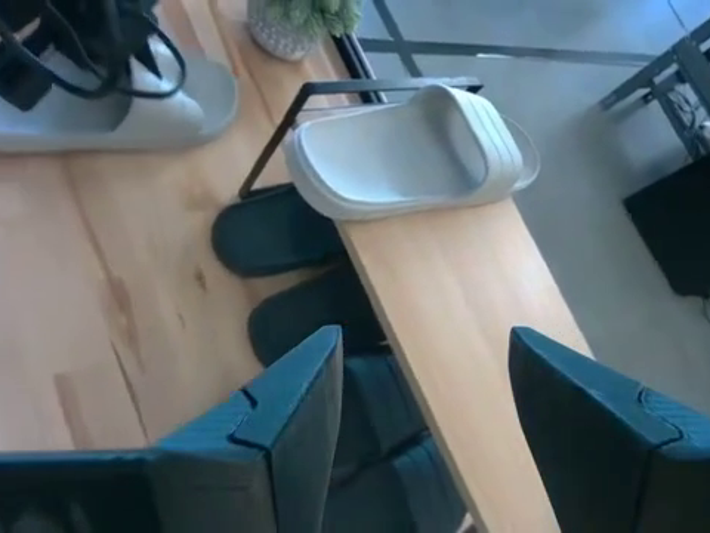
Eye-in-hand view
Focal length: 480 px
how far in front of the tool tip is the white slide, along the approach
a) 23.6 inches
b) 6.1 inches
c) 12.0 inches
d) 46.7 inches
Answer: c
